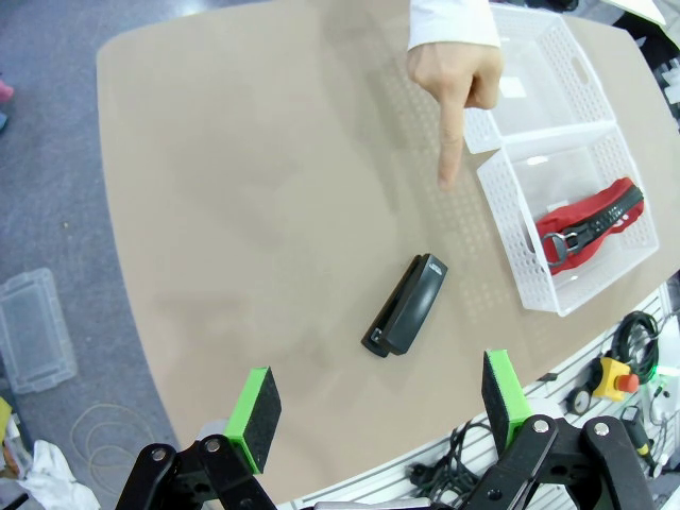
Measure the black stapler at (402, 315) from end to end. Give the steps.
Physical span: about 11.9 cm
Opposite edges: (378, 354), (437, 259)
Span in pixels = sqrt((437 - 378)^2 + (354 - 259)^2) = 112 px
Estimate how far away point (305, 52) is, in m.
0.439
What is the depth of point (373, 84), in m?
0.456
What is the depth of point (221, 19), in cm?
41.7
